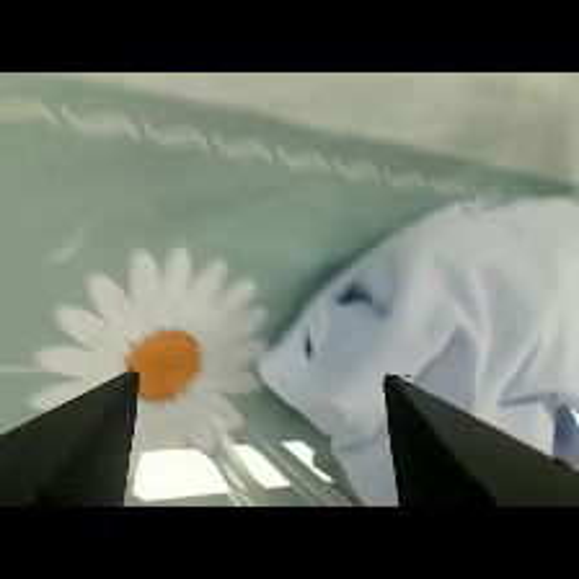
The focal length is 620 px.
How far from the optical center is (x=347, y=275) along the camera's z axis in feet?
1.130

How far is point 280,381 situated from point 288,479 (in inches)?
2.72

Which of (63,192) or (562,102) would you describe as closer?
(63,192)

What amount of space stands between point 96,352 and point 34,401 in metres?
0.034

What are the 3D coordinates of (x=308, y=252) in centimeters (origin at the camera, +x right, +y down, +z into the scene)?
(2.1, -2.5, 33.0)

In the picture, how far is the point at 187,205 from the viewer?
0.290 m

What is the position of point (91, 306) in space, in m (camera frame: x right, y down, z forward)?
(-0.080, 0.003, 0.277)

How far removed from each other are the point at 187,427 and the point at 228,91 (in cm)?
16.6

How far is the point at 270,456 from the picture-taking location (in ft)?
1.151

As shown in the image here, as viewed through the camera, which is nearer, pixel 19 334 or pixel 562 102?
pixel 19 334

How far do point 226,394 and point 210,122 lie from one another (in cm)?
13.7

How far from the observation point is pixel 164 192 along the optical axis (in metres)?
0.283

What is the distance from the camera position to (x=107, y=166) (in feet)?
0.879

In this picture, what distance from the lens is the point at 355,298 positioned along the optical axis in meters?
0.339

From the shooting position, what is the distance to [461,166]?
1.210ft

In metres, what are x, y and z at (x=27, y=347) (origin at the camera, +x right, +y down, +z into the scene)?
(-0.105, 0.021, 0.267)

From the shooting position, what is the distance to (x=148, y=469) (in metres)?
0.312

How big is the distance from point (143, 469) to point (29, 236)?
0.128 metres

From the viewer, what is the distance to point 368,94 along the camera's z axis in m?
0.324
